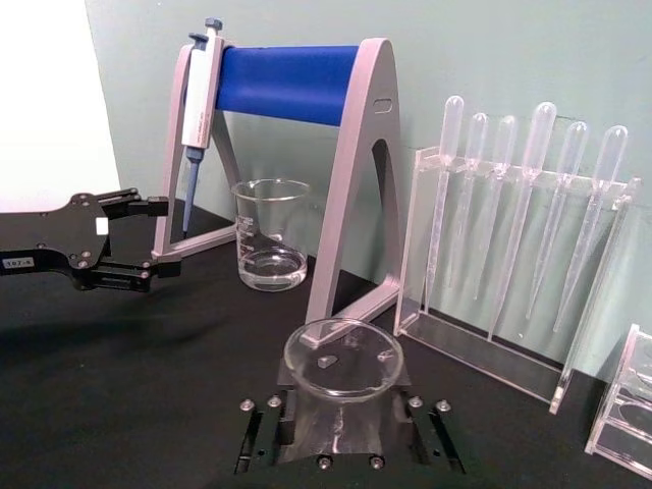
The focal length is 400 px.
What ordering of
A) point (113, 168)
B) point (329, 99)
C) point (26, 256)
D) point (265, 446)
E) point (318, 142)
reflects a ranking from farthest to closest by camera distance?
1. point (113, 168)
2. point (318, 142)
3. point (329, 99)
4. point (26, 256)
5. point (265, 446)

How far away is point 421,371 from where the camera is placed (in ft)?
1.181

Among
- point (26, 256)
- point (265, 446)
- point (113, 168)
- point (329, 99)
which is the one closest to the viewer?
point (265, 446)

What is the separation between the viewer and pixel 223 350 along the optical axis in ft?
1.244

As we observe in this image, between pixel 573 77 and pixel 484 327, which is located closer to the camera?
pixel 573 77

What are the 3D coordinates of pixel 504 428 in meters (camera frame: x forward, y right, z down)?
(0.305, 0.139, 0.141)

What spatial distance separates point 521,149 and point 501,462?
0.755 ft

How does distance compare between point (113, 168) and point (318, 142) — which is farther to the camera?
point (113, 168)

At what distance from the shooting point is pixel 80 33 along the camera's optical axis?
2.783 ft

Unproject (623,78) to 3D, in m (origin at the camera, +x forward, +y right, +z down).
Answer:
(0.289, 0.219, -0.121)

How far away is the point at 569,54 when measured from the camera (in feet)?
1.008

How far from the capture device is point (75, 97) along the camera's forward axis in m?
0.879

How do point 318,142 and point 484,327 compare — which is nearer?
point 484,327

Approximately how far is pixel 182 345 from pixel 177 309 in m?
0.066

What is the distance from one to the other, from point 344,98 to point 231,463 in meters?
0.298

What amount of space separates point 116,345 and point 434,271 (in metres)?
0.323

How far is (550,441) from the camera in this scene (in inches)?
11.59

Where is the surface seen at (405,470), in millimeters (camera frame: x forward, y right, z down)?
(101, 21, 57)

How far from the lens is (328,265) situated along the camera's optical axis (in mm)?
356

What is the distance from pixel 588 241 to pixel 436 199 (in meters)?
0.127

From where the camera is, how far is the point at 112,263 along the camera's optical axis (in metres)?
0.298

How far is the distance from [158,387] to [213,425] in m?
0.067

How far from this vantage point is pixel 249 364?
0.364 m
